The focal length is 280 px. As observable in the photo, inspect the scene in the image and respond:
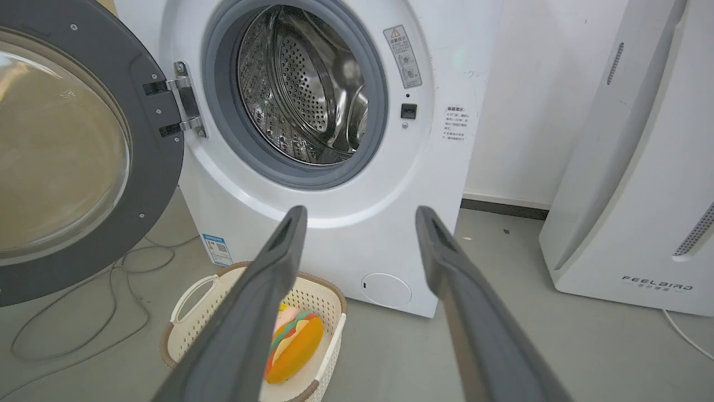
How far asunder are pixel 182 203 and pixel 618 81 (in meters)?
1.370

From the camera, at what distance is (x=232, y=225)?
2.139 ft

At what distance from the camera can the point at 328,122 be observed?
34.35 inches

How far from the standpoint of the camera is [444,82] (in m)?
0.357

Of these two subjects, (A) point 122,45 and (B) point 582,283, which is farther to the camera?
(B) point 582,283

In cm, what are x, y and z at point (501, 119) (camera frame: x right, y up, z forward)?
(44.4, 23.5, 82.3)

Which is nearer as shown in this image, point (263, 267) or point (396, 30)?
point (263, 267)

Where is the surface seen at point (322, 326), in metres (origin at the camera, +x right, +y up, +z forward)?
(-0.066, -0.267, 0.569)

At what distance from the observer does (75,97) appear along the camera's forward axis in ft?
1.233

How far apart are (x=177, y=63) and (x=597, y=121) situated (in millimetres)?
848

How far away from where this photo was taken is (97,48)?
379mm

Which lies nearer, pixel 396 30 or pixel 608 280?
pixel 396 30

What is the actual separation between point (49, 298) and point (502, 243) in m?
1.319

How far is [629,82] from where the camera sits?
1.561 ft

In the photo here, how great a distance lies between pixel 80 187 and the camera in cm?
41.1

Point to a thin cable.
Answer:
(112, 312)

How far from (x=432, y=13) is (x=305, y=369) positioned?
0.626 m

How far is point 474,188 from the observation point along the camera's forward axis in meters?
0.962
